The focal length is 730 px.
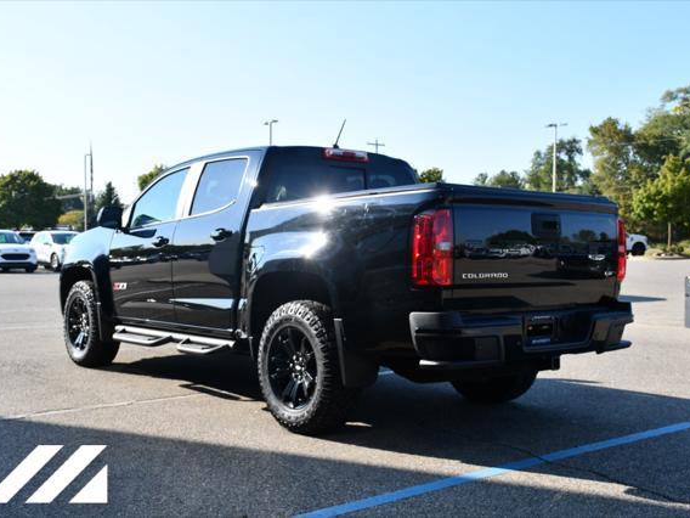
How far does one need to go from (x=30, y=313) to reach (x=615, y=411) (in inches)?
426

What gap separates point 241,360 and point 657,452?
489cm

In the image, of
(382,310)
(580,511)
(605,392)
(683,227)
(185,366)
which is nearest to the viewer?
(580,511)

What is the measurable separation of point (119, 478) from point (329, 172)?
2961 mm

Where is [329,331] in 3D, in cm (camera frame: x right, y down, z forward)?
(-10, 47, 471)

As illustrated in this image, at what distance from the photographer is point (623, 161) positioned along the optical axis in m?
79.2

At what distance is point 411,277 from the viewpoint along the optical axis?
13.7 ft

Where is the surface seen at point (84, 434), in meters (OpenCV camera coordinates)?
(-1.74, 1.17, 4.88)

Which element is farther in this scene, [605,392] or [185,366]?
[185,366]

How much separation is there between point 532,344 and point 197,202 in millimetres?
3136

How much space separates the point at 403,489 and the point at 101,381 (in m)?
3.96

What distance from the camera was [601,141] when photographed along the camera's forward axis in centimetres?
7921

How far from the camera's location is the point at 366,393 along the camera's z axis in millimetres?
6494

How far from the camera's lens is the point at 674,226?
59.0 metres

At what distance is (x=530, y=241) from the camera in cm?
455

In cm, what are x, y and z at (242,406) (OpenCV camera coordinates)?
(-82, 118, 581)

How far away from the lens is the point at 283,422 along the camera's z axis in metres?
4.95

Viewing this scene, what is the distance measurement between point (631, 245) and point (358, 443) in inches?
1703

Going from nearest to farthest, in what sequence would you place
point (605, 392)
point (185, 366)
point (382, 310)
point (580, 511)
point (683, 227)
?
point (580, 511)
point (382, 310)
point (605, 392)
point (185, 366)
point (683, 227)

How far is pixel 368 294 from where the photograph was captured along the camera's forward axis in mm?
4408

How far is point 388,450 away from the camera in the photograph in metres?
4.57

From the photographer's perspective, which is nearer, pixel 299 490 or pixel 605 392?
pixel 299 490

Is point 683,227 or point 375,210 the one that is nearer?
point 375,210
